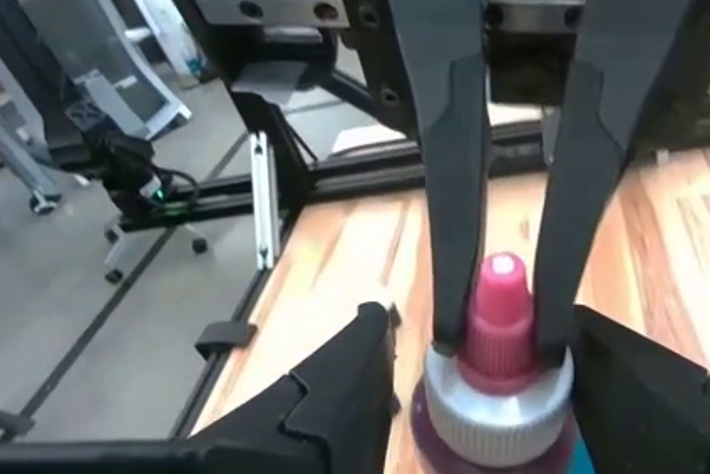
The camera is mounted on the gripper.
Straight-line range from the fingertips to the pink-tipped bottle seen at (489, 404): 0.9 inches.
